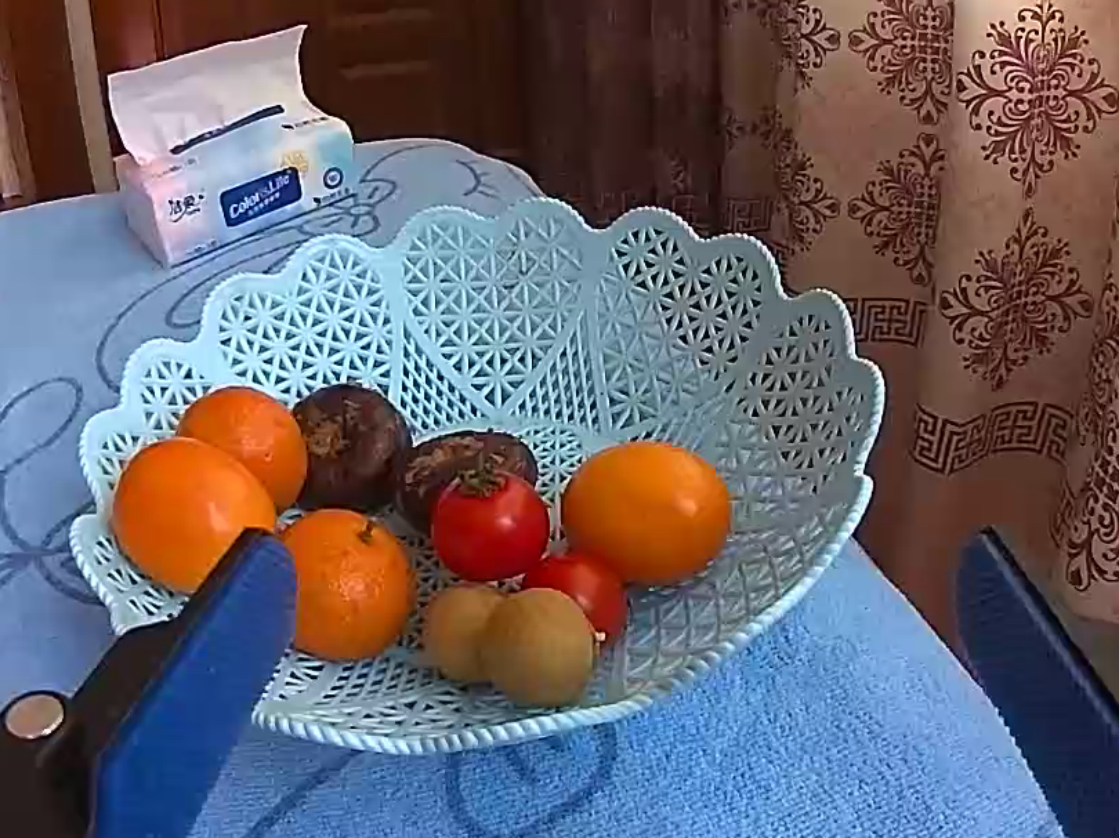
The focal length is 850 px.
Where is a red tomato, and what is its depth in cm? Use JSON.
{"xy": [492, 522], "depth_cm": 19.5}
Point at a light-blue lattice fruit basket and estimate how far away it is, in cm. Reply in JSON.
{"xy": [531, 323], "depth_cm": 30.5}
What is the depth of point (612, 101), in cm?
106.9
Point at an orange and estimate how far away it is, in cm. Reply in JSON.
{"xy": [185, 497], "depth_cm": 17.6}
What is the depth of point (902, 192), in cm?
76.5
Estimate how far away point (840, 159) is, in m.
0.766
